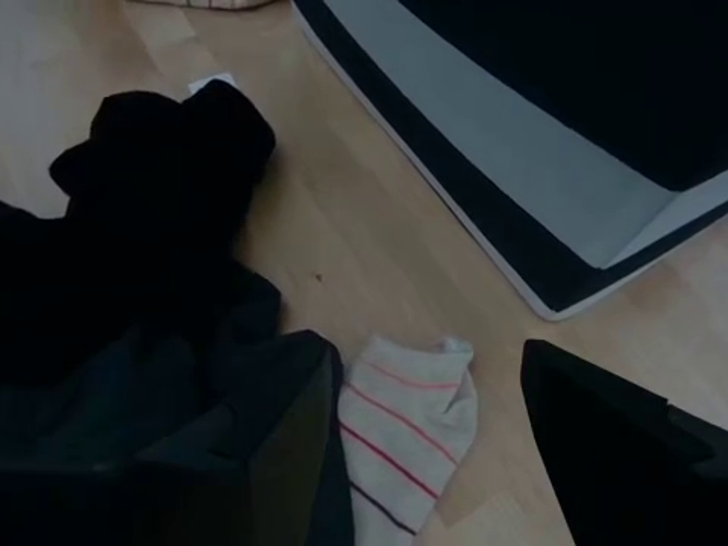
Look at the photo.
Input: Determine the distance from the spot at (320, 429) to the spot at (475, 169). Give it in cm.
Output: Estimated: 20.5 cm.
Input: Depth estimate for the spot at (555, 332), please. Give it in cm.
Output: Around 29.8 cm.
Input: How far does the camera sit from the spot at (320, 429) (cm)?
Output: Depth: 9.4 cm.
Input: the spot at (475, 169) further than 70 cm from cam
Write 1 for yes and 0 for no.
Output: 0
